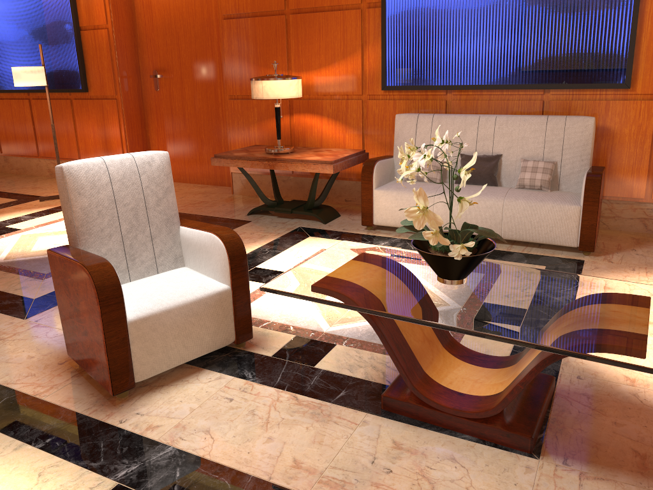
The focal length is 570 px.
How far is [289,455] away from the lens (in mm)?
2050

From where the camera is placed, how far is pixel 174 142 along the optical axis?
6.96 metres

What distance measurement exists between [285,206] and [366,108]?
3.92ft

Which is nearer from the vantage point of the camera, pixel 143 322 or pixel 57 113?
pixel 143 322

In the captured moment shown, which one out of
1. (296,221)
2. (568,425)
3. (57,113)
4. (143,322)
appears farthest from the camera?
(57,113)

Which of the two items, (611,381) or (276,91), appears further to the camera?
(276,91)

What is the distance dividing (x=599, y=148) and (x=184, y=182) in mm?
4698

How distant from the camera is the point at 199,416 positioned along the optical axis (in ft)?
7.53

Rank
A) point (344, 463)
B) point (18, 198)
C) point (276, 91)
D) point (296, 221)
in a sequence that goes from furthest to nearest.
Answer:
point (18, 198) → point (296, 221) → point (276, 91) → point (344, 463)

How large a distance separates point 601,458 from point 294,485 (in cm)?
108

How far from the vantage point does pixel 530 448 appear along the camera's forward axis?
2.02 m

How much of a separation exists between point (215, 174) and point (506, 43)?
367 centimetres

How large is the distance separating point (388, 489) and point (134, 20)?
642 centimetres

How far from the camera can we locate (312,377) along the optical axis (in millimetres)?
2559

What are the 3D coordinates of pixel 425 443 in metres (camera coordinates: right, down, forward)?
(0.37, 0.82, 2.09)

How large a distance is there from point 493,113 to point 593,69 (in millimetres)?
813

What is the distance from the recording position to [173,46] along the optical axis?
6606 mm

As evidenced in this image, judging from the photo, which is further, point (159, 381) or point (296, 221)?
point (296, 221)

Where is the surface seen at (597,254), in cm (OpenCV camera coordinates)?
(194, 23, 405)

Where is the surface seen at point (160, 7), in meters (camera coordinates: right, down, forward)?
(-1.93, -2.49, 6.55)

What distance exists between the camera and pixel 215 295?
2.65 meters

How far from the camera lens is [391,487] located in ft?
6.16

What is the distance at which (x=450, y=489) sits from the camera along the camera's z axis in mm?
1865
